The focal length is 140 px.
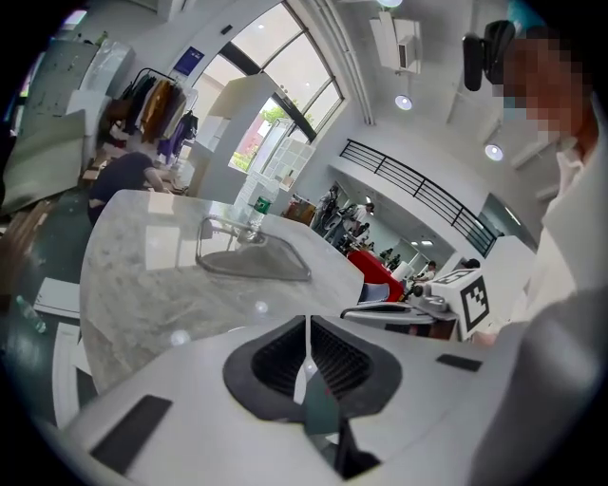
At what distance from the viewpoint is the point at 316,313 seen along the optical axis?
0.362 metres

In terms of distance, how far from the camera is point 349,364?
0.211ft

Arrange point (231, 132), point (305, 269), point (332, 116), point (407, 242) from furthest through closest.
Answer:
point (407, 242) > point (332, 116) > point (231, 132) > point (305, 269)

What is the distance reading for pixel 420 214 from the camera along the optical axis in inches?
139.49

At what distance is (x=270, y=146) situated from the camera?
3410 mm

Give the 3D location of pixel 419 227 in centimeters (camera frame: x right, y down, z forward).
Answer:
(371.4, -54.9, 396.6)

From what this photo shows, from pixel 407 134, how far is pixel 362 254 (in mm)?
5196

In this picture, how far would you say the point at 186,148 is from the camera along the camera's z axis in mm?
1723

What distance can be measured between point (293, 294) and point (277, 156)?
369.4 cm

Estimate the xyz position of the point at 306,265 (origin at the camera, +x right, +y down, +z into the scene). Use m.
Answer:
(0.002, 0.082, 0.547)

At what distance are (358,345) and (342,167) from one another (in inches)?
212.91

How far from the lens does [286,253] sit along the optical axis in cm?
54.6

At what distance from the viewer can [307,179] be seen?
14.730 ft

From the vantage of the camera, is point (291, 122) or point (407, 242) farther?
point (407, 242)

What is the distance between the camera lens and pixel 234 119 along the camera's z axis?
1161 mm

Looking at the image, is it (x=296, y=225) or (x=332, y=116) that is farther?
(x=332, y=116)

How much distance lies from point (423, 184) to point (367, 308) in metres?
5.301

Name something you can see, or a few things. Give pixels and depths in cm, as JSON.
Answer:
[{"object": "bottle", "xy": [256, 211], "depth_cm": 56.2}]
